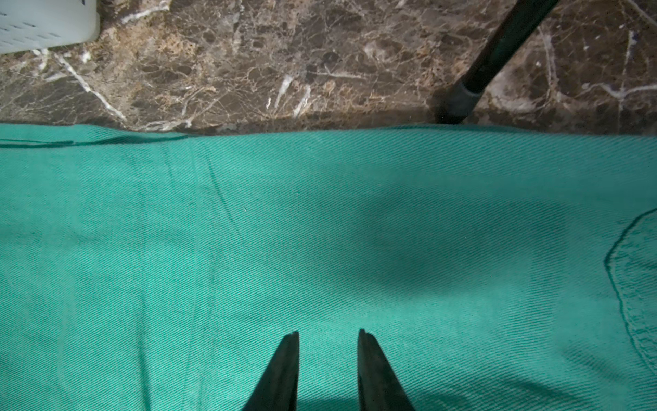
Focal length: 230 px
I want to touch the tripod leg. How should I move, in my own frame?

78 mm right, 98 mm up, 66 mm forward.

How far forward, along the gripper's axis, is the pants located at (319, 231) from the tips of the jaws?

70 mm.

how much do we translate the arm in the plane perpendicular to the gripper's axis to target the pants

5 mm left, 6 mm up.

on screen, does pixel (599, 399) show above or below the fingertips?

Below.

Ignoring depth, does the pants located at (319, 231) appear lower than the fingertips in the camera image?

No.

